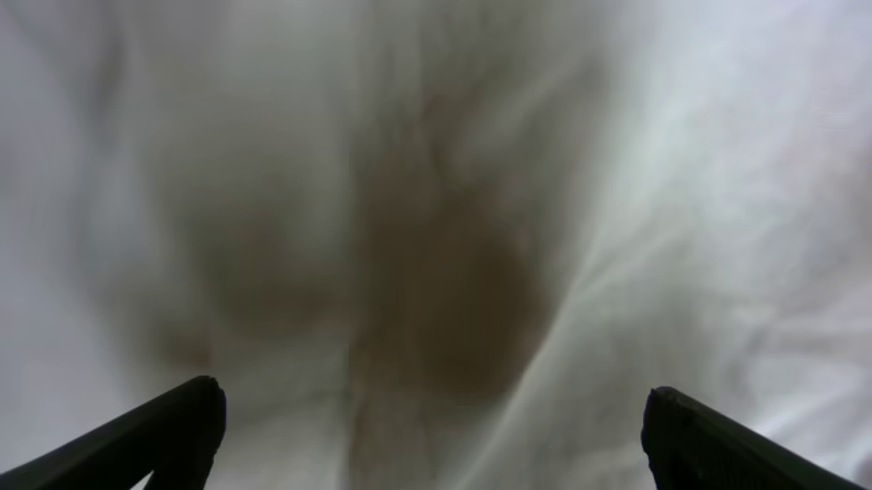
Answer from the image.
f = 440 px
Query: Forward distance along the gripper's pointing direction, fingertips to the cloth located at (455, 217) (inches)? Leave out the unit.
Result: 1.1
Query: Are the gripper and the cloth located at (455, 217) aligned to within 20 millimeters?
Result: no
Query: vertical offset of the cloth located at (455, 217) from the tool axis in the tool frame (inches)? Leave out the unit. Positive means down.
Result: -1.3
